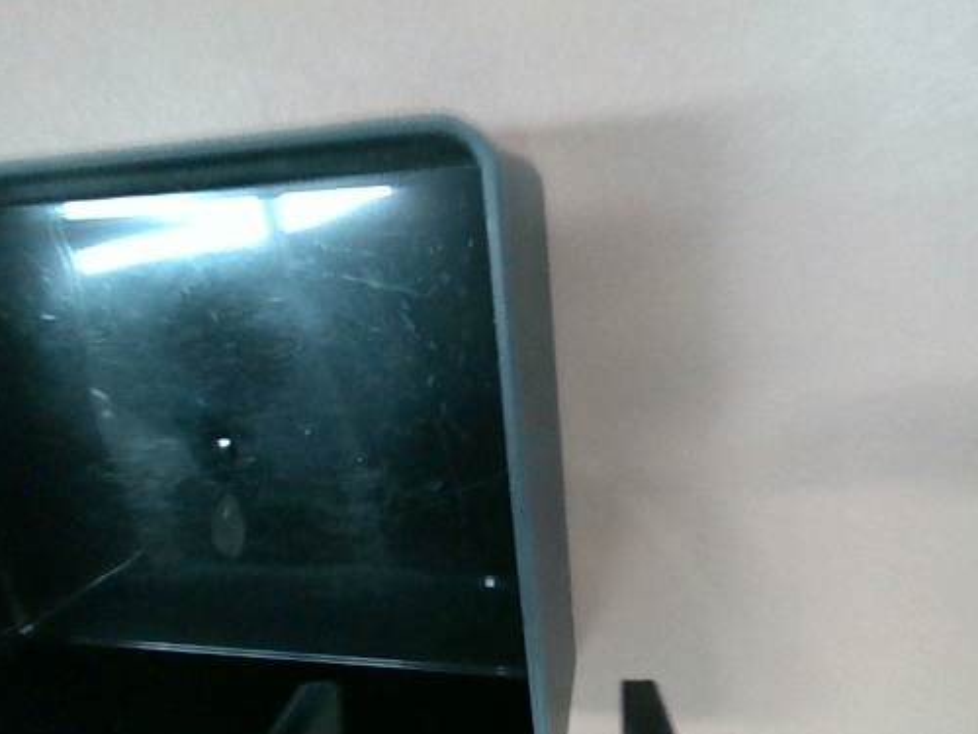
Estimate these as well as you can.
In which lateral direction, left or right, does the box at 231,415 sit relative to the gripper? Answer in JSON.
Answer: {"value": "left"}
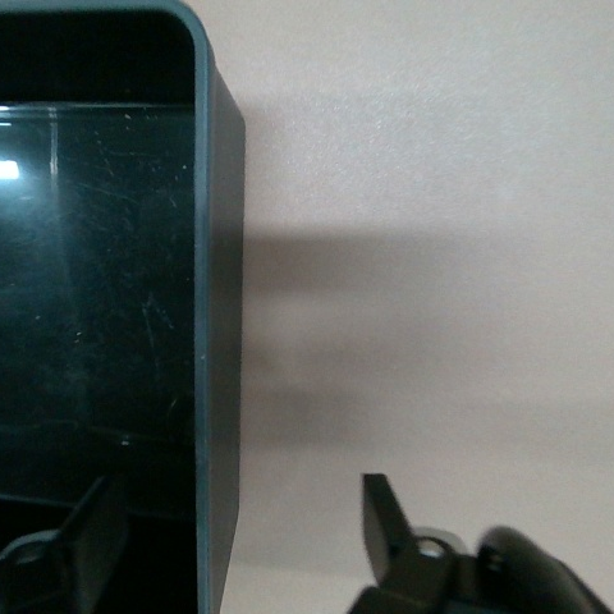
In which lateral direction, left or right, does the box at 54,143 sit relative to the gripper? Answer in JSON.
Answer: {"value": "left"}
